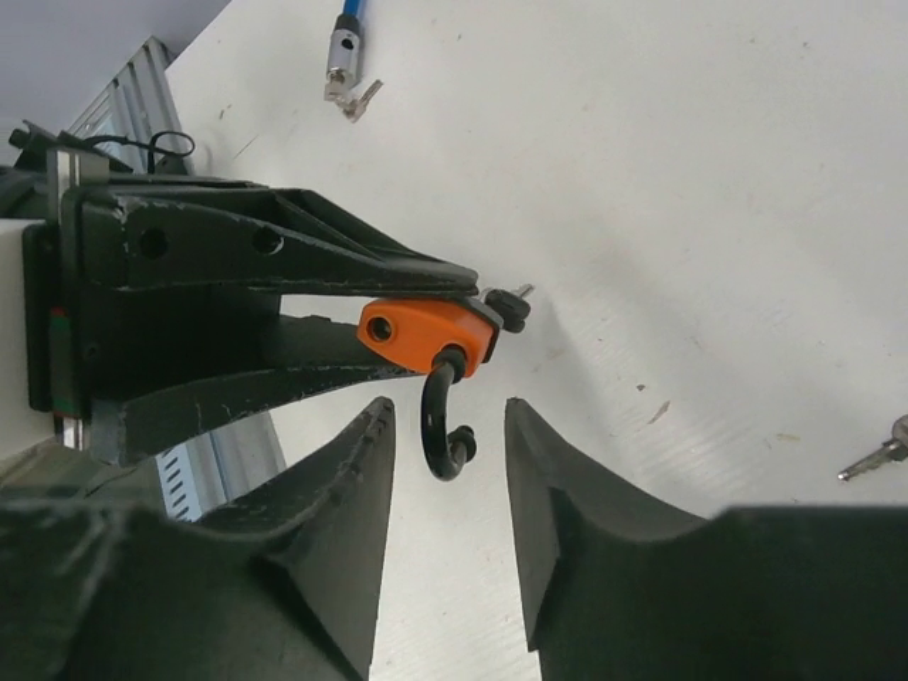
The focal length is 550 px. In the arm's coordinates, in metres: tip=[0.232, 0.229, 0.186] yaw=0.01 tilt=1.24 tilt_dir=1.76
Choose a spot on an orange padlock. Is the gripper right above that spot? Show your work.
Orange padlock: pixel (420, 331)
Going straight down, the gripper lands at: (450, 409)
Gap right in the picture ≈ -0.019 m
Gap up in the picture ≈ 0.030 m
Picture right, in the arm's axes = (cos(yaw), sin(yaw)) = (cos(0.01), sin(0.01)) = (1.000, 0.010)
Picture up, in the arm's axes = (-sin(yaw), cos(yaw)) = (-0.010, 1.000)
Move = gap right × picture right + gap up × picture up = -0.019 × (1.000, 0.010) + 0.030 × (-0.010, 1.000) = (-0.019, 0.030) m
Goal = tip + move = (0.232, 0.229) + (-0.019, 0.030) = (0.213, 0.259) m
Length of the move = √((-0.019)² + 0.030²) = 0.036 m
Lined up (within 0.02 m)? 0.036 ≥ 0.02, so no
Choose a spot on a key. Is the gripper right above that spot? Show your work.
Key: pixel (868, 463)
Going straight down, the gripper lands at: (450, 409)
Gap right in the picture ≈ 0.118 m
Gap up in the picture ≈ -0.005 m
Picture right, in the arm's axes = (cos(yaw), sin(yaw)) = (cos(0.01), sin(0.01)) = (1.000, 0.010)
Picture up, in the arm's axes = (-sin(yaw), cos(yaw)) = (-0.010, 1.000)
Move = gap right × picture right + gap up × picture up = 0.118 × (1.000, 0.010) + (-0.005) × (-0.010, 1.000) = (0.118, -0.004) m
Goal = tip + move = (0.232, 0.229) + (0.118, -0.004) = (0.350, 0.225) m
Length of the move = √(0.118² + (-0.004)²) = 0.118 m
Lined up (within 0.02 m)? 0.118 ≥ 0.02, so no
